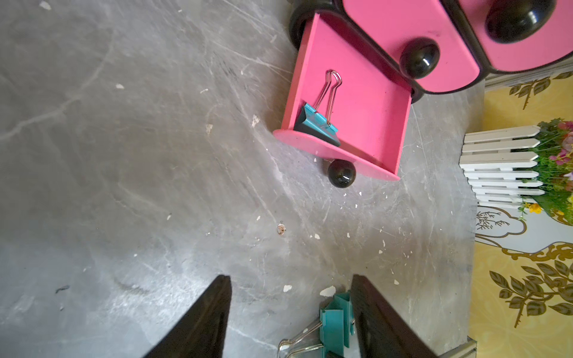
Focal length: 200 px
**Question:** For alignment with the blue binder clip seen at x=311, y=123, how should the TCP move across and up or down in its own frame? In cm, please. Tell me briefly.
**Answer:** Shift 2.3 centimeters to the right and 4.1 centimeters up.

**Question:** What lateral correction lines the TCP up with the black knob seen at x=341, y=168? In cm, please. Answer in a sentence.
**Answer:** The lateral shift required before the jaws line up with the black knob seen at x=341, y=168 is 5.6 centimeters to the right.

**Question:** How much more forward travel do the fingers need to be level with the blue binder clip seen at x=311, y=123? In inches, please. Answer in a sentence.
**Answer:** The axial distance from the jaws to the blue binder clip seen at x=311, y=123 is 5.2 inches.

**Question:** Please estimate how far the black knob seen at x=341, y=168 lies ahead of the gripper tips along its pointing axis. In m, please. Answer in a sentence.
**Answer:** The approach depth from the fingertips to the black knob seen at x=341, y=168 is about 0.127 meters.

